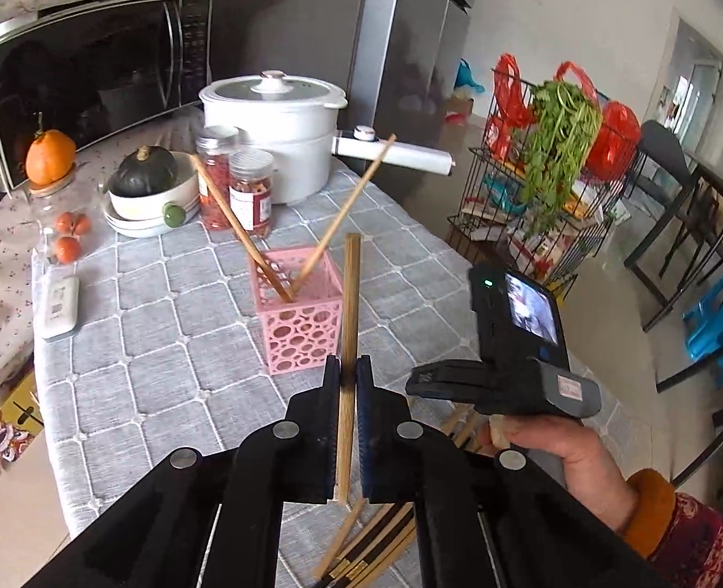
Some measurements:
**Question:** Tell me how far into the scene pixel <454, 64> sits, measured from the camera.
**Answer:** 102.2 centimetres

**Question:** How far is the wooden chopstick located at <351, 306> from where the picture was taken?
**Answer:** 13.7 centimetres

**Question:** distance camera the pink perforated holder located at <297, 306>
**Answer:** 25.3 centimetres

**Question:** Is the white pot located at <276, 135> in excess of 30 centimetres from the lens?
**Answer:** yep

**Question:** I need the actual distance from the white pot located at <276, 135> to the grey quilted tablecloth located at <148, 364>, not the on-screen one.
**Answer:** 33.5 centimetres

